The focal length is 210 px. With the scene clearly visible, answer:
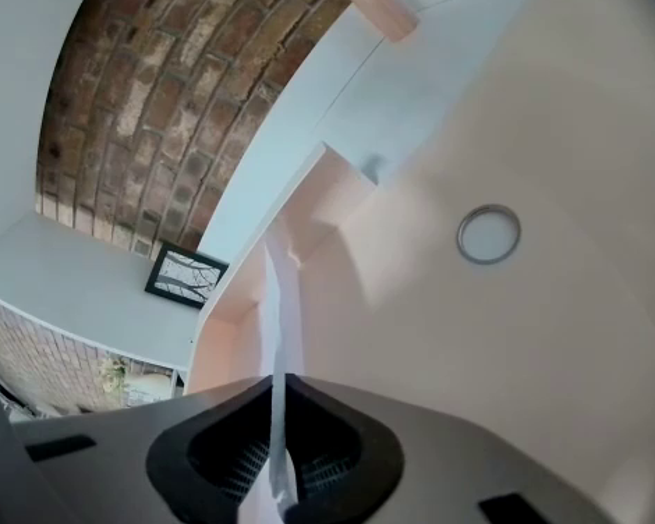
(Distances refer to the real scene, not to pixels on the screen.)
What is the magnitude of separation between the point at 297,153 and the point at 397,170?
0.858ft

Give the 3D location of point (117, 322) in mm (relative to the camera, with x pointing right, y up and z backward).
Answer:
(-348, -101, -237)

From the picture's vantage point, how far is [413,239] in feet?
0.390

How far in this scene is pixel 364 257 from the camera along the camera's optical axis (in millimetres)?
142

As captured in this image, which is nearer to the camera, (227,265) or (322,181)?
(322,181)

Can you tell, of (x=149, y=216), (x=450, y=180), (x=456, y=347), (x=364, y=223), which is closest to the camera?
(x=456, y=347)

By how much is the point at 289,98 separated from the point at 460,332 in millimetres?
390

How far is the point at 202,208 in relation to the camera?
1.404 ft

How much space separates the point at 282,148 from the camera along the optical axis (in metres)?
0.344

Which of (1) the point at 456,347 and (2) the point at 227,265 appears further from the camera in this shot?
(2) the point at 227,265

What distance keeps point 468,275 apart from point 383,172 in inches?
4.12

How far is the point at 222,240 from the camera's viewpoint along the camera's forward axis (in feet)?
1.343

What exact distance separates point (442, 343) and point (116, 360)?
1059 mm

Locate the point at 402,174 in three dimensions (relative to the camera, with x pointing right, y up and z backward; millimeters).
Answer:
(54, 61, -144)

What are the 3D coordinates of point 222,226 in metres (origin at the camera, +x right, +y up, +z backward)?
(-0.213, 0.076, -0.393)

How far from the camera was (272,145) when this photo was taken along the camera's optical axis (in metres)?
0.337

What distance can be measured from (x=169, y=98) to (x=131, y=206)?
26.3cm

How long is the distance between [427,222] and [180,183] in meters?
0.480

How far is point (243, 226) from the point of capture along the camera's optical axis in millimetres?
405

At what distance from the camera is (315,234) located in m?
0.164

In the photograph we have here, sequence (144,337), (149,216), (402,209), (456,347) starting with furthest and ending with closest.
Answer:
(149,216) → (144,337) → (402,209) → (456,347)

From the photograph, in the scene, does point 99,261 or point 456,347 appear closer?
point 456,347

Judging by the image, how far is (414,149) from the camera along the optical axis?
14.3 cm
